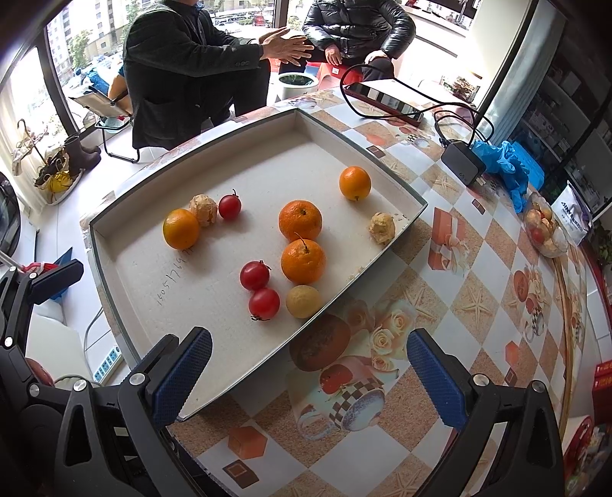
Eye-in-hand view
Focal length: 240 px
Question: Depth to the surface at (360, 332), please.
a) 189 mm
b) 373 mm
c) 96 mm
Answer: a) 189 mm

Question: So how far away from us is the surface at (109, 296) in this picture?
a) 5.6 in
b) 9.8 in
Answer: a) 5.6 in

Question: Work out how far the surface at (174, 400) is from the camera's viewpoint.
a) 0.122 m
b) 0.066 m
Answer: b) 0.066 m

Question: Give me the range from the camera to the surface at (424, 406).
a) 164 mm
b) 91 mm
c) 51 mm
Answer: a) 164 mm

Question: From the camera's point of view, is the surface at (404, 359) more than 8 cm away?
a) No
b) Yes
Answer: b) Yes

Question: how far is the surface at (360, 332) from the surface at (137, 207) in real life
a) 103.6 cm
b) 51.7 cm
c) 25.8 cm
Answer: c) 25.8 cm

